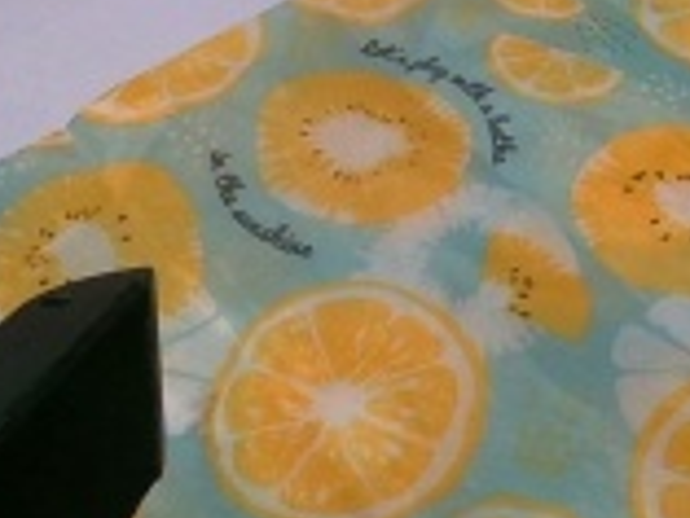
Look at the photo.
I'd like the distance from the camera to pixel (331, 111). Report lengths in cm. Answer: Around 22.8 centimetres.
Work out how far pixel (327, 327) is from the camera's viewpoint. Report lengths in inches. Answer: Around 7.5 inches.
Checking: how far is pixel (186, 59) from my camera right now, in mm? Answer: Around 242 millimetres.
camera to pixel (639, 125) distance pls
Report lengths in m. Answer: Around 0.211 metres.
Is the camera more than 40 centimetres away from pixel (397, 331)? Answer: No.
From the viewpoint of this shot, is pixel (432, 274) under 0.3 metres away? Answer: Yes.
